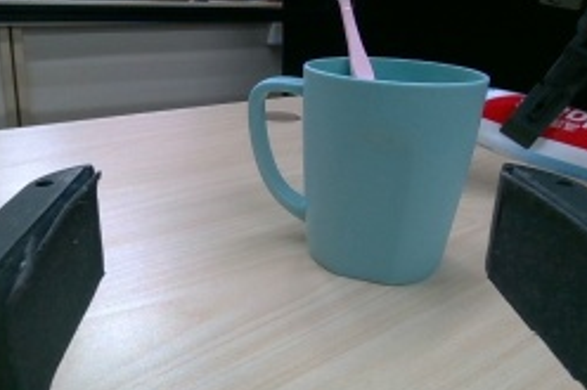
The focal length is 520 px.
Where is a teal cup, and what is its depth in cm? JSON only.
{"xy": [391, 126], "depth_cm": 21.9}
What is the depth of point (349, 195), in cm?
24.0
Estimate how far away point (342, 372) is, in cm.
19.5
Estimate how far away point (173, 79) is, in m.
1.723
